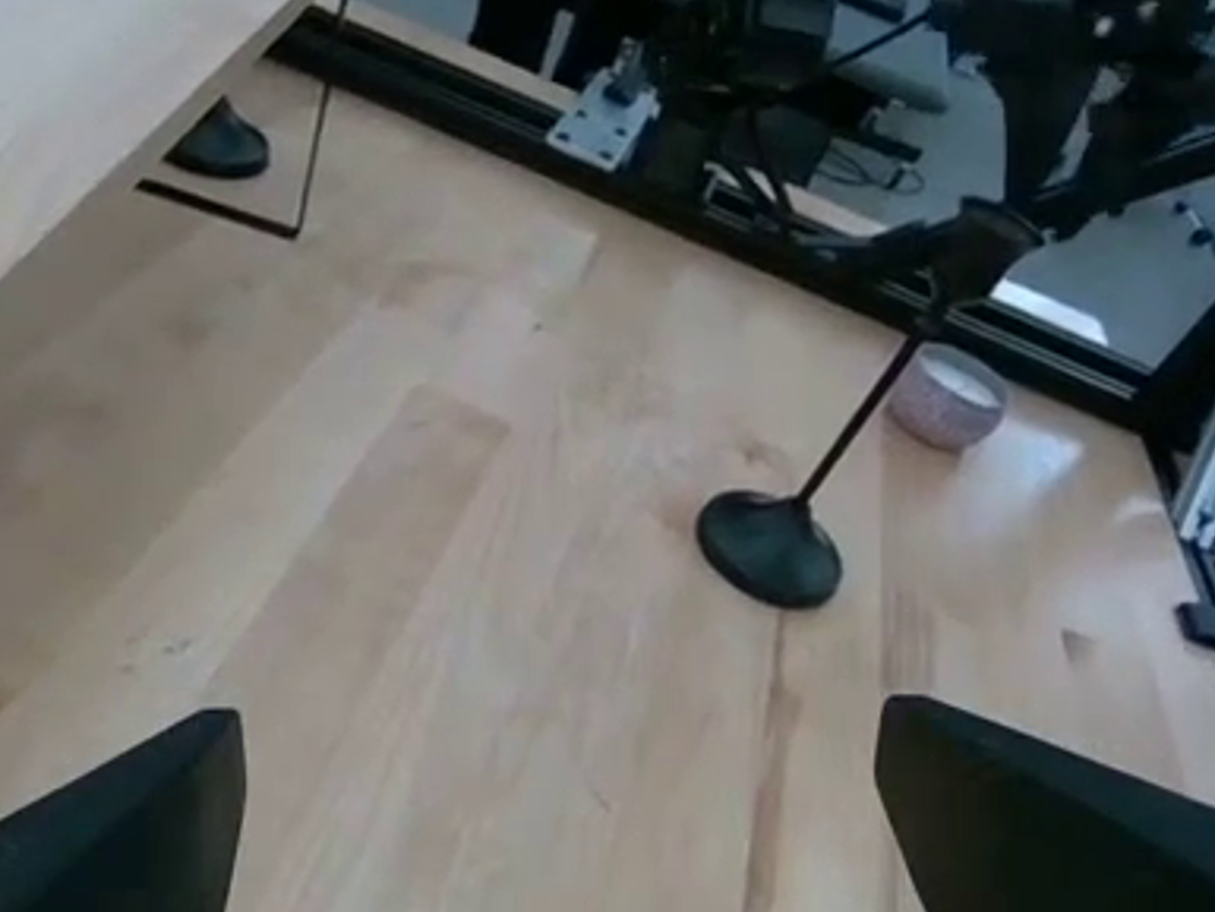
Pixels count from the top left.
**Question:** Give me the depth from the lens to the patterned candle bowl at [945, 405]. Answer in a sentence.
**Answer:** The patterned candle bowl at [945, 405] appears at a camera distance of 56.6 cm.

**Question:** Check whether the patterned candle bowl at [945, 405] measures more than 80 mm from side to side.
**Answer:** No

